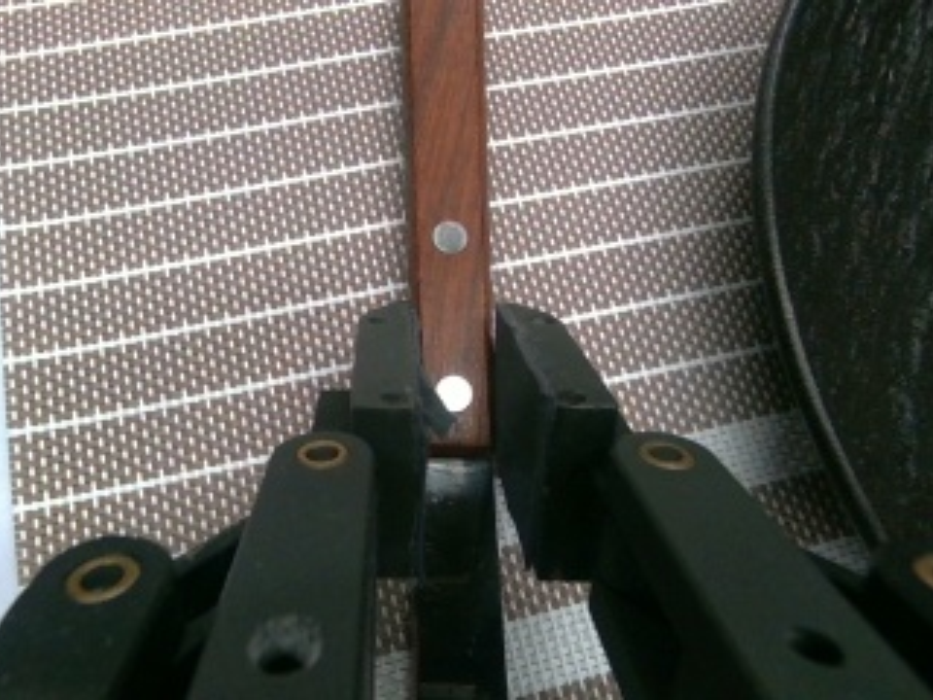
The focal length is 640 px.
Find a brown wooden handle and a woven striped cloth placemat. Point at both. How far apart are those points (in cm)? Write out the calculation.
Brown wooden handle: at (447, 182), depth ≈ 9.9 cm
Woven striped cloth placemat: at (199, 118), depth ≈ 12.6 cm
Offset in the image plane ≈ 5.1 cm
Depth offset = 12.6 − 9.9 = 2.7 cm
Total distance = √(offset in the image plane² + depth offset²) = √(5.1² + 2.7²) = 5.8 cm
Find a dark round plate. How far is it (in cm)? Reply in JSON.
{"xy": [881, 123], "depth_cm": 11.2}
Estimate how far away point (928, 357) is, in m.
0.103
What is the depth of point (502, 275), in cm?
11.9
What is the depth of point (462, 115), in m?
0.102
